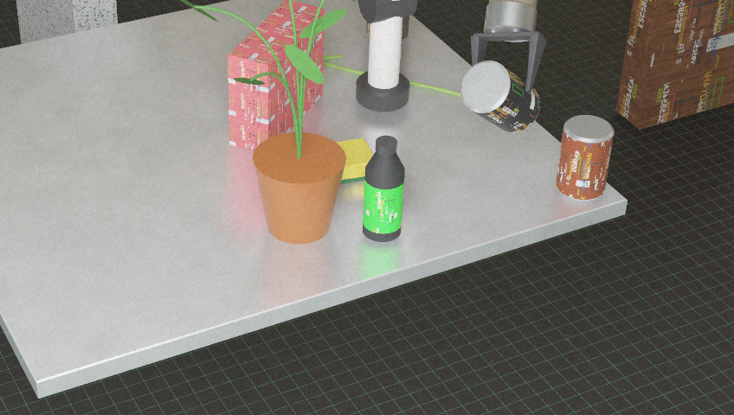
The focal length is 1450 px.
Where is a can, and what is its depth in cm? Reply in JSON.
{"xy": [499, 96], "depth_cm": 194.2}
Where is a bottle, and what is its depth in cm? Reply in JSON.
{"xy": [383, 192], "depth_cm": 200.7}
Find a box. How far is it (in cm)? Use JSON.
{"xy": [270, 99], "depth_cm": 217.7}
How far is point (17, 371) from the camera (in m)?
3.189
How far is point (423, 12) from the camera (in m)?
4.633
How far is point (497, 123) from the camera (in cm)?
199.9
